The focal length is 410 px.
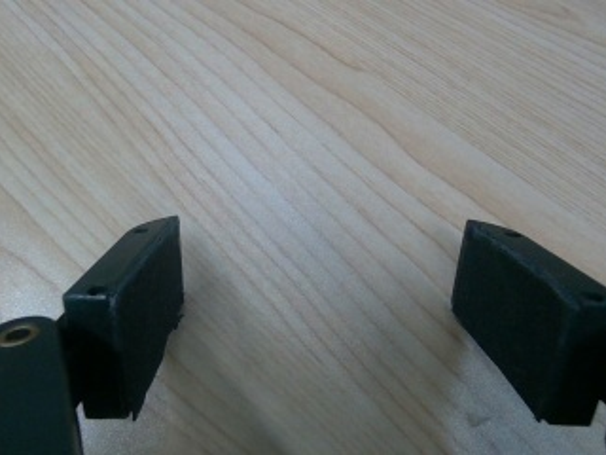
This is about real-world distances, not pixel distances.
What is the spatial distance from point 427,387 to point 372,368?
1.3cm

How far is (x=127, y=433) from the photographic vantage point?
0.089 metres

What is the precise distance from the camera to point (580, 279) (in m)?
0.069

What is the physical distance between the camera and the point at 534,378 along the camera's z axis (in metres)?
0.071

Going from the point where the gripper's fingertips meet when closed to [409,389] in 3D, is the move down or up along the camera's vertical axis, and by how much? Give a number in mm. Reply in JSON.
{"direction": "down", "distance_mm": 32}

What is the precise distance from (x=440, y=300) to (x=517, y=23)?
13.2 centimetres

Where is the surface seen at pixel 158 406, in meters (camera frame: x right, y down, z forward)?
(-0.033, 0.041, 0.092)

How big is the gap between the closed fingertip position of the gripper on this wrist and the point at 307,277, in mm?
7

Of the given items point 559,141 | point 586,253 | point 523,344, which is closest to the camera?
point 523,344

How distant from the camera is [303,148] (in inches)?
5.21

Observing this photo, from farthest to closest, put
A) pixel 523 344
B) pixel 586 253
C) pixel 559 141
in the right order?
pixel 559 141 > pixel 586 253 > pixel 523 344

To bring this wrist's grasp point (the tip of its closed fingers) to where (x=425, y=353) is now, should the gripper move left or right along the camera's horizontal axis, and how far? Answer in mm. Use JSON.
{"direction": "right", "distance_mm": 28}

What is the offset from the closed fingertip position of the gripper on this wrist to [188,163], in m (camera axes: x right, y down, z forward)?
(-0.037, -0.026, 0.013)

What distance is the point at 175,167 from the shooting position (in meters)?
0.125

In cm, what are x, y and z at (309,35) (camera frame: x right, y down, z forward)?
(0.2, -7.5, 16.0)

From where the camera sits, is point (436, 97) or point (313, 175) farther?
point (436, 97)

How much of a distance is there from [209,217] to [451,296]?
0.229 ft

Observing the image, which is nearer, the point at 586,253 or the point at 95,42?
the point at 586,253

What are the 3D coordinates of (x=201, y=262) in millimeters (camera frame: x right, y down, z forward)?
(-27, 9, 110)

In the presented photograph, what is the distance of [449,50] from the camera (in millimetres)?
163

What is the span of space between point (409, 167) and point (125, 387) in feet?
0.335

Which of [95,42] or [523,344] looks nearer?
[523,344]

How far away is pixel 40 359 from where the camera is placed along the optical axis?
5.5cm

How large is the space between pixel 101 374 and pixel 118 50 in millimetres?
129

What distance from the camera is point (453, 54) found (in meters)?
0.161

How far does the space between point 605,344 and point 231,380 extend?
0.072 metres

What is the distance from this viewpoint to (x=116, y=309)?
6.1 cm
